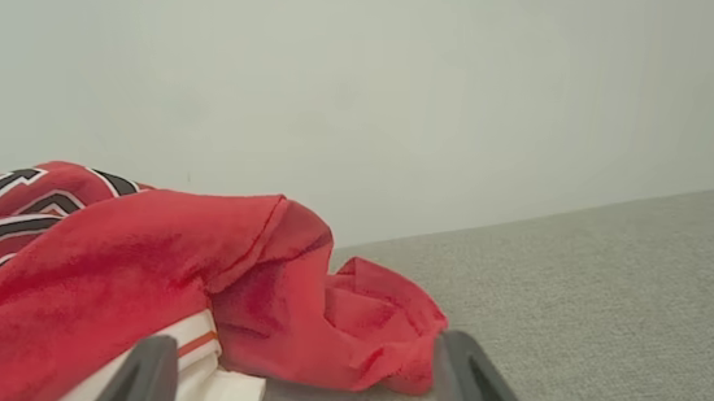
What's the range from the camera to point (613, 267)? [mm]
376 millimeters.
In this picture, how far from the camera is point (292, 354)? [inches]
10.8 inches.
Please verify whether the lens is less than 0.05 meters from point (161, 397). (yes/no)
No.
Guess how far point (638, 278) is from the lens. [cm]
35.8 centimeters.
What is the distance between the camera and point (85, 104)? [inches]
24.4 inches.
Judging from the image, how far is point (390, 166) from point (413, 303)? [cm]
31.5 centimeters.
